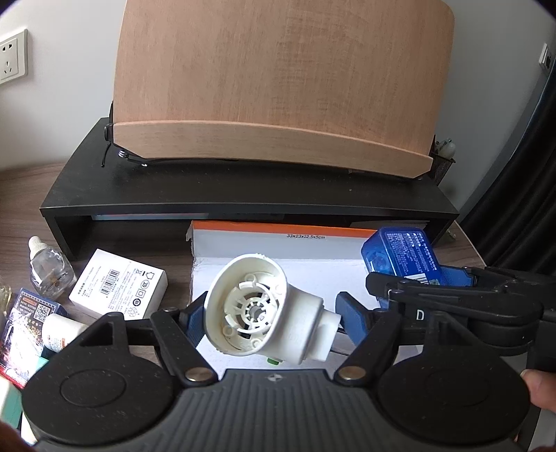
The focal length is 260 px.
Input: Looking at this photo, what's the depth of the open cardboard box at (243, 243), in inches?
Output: 9.6 in
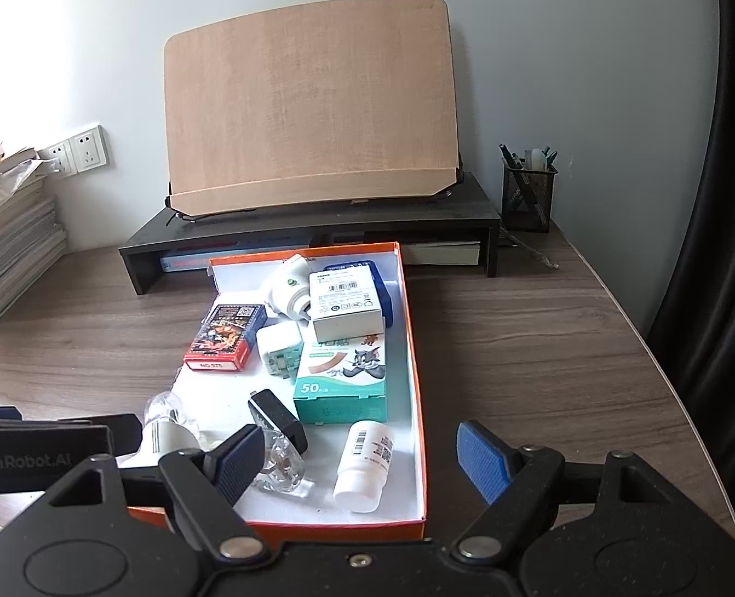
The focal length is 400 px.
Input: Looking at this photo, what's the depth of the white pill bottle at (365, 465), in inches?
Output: 9.4 in
